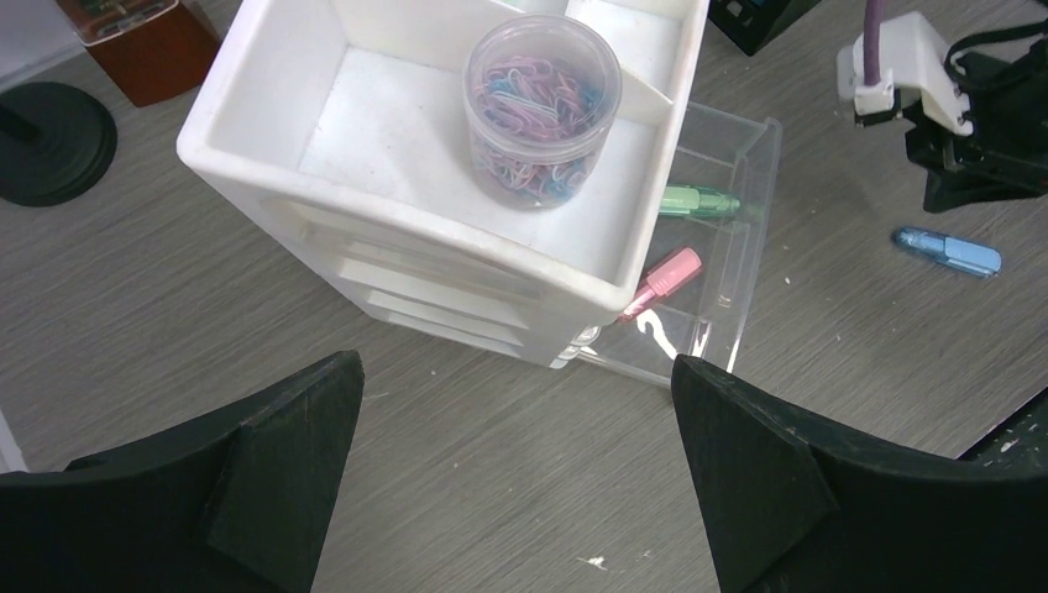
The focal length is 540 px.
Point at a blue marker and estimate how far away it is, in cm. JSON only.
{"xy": [958, 253], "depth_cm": 44.8}
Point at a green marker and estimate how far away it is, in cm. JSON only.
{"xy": [688, 200], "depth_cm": 44.2}
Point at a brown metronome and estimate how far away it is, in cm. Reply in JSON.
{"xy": [151, 43], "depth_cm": 42.5}
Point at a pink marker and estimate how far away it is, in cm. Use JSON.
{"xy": [675, 272], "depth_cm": 42.6}
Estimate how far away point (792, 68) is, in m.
0.502
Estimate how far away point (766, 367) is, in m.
0.436
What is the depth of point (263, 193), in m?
0.187
